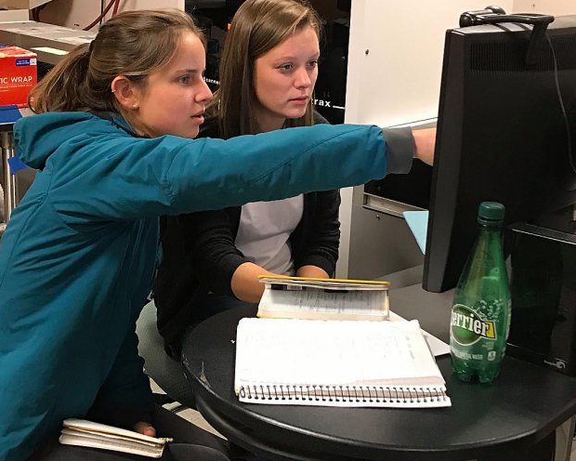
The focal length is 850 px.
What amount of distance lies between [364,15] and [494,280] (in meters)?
1.17

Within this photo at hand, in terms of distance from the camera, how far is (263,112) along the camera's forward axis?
1.75 m

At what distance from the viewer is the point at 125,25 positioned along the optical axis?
1356 millimetres

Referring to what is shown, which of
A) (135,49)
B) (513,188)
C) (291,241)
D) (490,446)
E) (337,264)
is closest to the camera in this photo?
(490,446)

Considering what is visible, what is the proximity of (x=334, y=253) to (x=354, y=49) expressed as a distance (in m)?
0.55

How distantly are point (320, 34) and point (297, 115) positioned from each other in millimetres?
389

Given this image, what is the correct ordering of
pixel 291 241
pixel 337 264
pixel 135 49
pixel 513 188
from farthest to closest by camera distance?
1. pixel 337 264
2. pixel 291 241
3. pixel 135 49
4. pixel 513 188

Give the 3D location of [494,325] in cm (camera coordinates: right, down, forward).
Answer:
(24, 11, 101)

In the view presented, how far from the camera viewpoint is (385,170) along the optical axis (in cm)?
105

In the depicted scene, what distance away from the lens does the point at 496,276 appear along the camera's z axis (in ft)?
3.34

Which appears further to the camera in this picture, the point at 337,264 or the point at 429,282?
the point at 337,264

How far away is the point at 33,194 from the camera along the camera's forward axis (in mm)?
1224

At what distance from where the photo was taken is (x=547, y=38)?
104cm

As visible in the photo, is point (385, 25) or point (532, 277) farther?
point (385, 25)

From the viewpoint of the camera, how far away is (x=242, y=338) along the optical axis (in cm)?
109

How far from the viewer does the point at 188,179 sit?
1038mm

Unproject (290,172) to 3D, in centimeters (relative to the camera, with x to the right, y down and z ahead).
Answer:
(0, -7, 103)

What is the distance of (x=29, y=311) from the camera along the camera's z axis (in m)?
1.21

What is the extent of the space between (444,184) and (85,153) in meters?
0.48

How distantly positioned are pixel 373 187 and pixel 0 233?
1042 mm

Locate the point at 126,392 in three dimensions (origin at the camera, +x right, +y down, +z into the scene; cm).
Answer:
(-27, 27, 144)

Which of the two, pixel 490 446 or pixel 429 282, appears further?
pixel 429 282

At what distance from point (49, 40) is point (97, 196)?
188 cm
